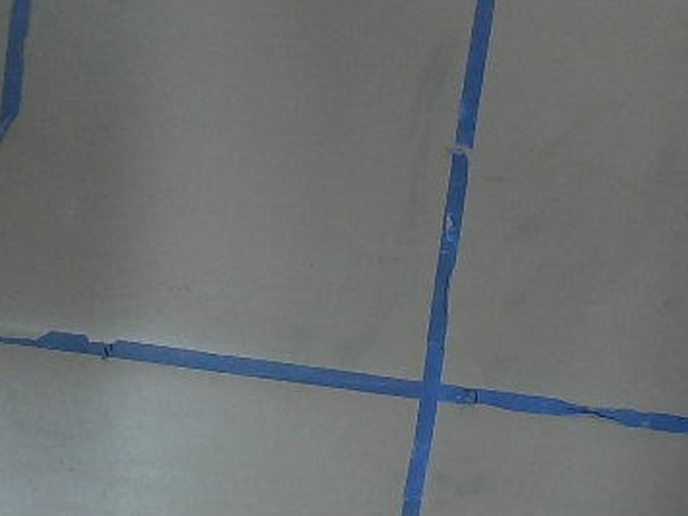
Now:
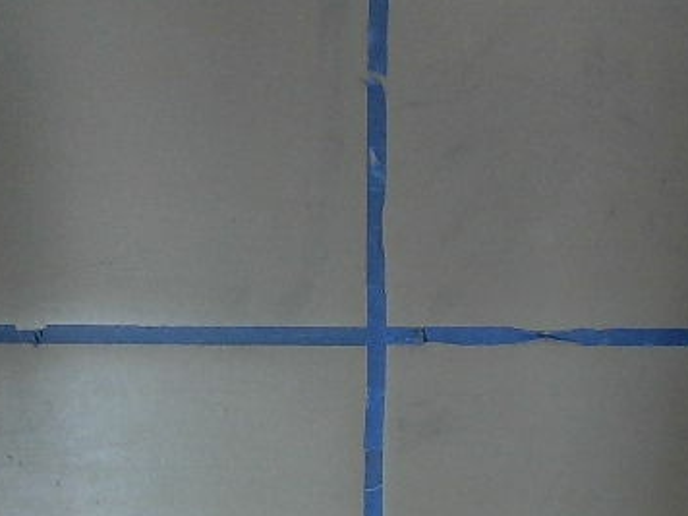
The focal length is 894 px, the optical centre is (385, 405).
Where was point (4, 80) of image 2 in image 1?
[113, 106]
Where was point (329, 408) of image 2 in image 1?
[375, 454]
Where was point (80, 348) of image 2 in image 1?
[145, 367]
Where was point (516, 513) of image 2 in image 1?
out of view
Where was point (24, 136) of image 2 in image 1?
[123, 161]
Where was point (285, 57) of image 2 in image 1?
[379, 120]
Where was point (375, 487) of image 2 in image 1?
out of view
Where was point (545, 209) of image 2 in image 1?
[605, 292]
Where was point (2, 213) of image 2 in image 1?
[92, 230]
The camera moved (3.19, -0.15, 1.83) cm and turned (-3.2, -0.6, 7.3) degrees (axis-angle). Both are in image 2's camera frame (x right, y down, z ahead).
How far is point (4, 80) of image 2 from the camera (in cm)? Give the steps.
Match in image 1: (113, 106)
Lens distortion: small
Without the rotation = (113, 106) rotated by (3.2, 0.6, -7.3) degrees = (78, 88)
Disparity in x = 78 - 4 = 74 px
Pixels from centre = 78 - 385 = -307 px
Depth = (focal length × move right - pixels from centre × move ahead) / disparity = (894 × 3.19 - (-307) × 1.83) / 74 = (2851.86 - (-561.81)) / 74 = 3413.67 / 74 = 46.1 cm
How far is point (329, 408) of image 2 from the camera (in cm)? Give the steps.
Match in image 1: (375, 454)
Lens distortion: small
Without the rotation = (375, 454) rotated by (3.2, 0.6, -7.3) degrees = (387, 404)
Disparity in x = 387 - 329 = 58 px
Pixels from centre = 387 - 385 = 2 px
Depth = (focal length × move right - pixels from centre × move ahead) / disparity = (894 × 3.19 - 2 × 1.83) / 58 = (2851.86 - 3.66) / 58 = 2848.2 / 58 = 49.1 cm
